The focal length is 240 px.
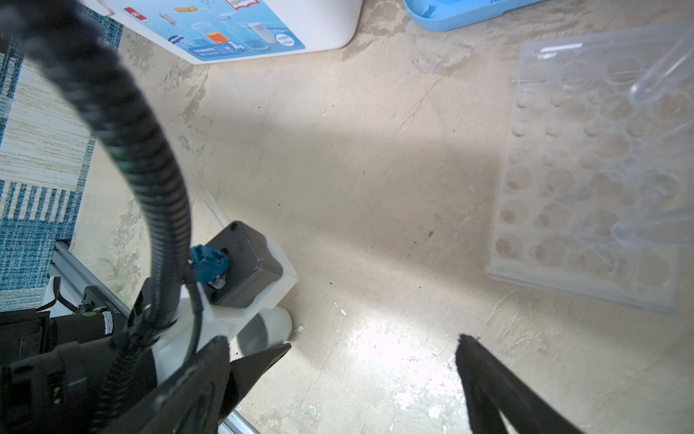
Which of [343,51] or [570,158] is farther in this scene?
[343,51]

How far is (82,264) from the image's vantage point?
47.5 cm

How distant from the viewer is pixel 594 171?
0.152m

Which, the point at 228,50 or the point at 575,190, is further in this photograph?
the point at 228,50

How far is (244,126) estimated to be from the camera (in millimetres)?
303

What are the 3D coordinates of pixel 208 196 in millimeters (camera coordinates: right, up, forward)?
(-177, 22, 321)

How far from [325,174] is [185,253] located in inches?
6.86

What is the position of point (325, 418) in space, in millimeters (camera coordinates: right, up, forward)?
(-16, -170, 216)

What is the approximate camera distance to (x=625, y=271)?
14.2 cm

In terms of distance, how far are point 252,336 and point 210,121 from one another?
0.889 ft

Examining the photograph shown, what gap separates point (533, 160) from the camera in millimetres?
167

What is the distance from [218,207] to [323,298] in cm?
18.0

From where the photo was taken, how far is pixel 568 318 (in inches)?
5.95

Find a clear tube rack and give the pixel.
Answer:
(563, 210)

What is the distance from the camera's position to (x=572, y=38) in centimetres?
16.5

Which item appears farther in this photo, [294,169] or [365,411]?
[294,169]

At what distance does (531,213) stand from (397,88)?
0.142 meters

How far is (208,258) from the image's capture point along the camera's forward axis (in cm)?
11.0
